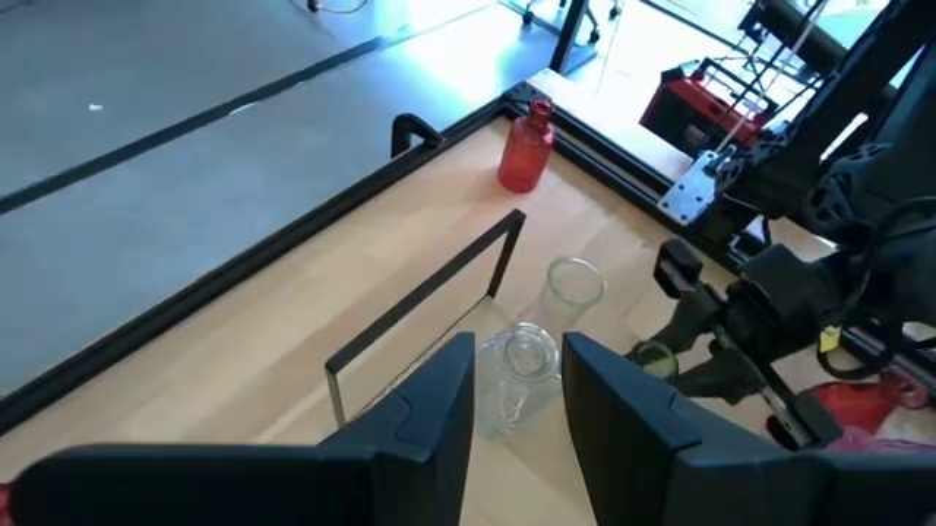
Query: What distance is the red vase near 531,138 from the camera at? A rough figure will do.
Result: 24 in
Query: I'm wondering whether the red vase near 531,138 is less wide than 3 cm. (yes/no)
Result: no
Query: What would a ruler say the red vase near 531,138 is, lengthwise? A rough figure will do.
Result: 5 in
